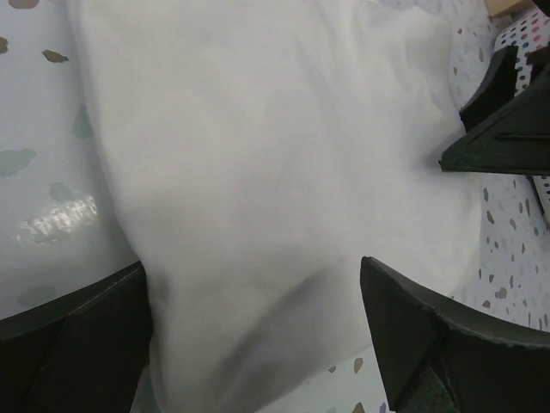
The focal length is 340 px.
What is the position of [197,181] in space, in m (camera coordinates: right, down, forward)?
(-0.038, -0.012, 0.153)

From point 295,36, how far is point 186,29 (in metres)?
0.074

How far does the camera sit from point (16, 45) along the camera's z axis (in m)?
0.132

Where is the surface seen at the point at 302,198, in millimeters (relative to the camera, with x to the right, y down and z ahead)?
(13, -6, 188)

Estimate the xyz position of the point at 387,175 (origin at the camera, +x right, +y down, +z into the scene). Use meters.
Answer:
(0.075, -0.024, 0.236)

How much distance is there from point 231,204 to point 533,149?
193 mm

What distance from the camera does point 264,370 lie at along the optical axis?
16.1 centimetres

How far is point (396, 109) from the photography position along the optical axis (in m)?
0.257

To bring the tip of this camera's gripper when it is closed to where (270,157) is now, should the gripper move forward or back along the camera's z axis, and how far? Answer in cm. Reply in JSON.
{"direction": "forward", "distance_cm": 3.3}

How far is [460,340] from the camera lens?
0.227 feet

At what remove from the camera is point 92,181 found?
0.141 meters

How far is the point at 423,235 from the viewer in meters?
0.239

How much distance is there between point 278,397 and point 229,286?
6.9cm

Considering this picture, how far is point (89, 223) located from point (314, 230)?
0.361 ft

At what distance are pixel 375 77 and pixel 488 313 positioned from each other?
0.260 m

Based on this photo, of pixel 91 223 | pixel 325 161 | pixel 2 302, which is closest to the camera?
pixel 2 302

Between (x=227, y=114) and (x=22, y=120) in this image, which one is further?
(x=227, y=114)

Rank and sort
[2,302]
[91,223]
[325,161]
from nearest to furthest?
1. [2,302]
2. [91,223]
3. [325,161]

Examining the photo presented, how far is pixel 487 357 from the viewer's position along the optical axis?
60 mm

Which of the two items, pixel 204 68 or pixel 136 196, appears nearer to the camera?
pixel 136 196

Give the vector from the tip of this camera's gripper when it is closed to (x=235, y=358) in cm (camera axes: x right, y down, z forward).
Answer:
(-1.3, 4.3, 0.4)

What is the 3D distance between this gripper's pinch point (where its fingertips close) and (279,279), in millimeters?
25

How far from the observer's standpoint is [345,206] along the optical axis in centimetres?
20.6

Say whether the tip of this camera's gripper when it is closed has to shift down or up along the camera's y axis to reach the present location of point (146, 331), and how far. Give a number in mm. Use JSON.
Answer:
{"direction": "down", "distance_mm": 22}

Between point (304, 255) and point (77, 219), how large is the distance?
108mm

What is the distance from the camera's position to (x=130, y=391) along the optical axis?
0.368ft

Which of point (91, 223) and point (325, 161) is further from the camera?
point (325, 161)
